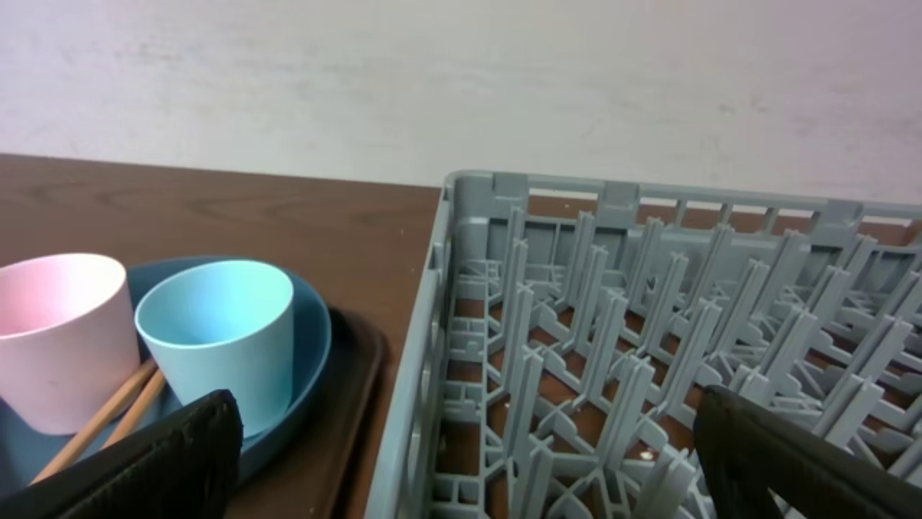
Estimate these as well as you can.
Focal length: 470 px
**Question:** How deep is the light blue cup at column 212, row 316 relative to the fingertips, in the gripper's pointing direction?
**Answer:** 166 mm

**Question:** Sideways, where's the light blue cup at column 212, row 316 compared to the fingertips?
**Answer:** Left by 147 mm

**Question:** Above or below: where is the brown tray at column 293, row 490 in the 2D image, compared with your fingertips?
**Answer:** Below

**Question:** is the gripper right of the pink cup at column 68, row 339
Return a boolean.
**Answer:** True

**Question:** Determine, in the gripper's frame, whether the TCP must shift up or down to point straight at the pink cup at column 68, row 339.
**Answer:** Down

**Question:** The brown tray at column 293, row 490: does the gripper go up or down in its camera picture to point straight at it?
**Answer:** Down

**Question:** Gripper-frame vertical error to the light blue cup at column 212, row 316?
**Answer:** Down by 76 mm

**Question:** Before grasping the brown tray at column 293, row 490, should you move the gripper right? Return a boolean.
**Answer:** False

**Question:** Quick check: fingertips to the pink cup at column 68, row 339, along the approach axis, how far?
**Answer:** 117 mm

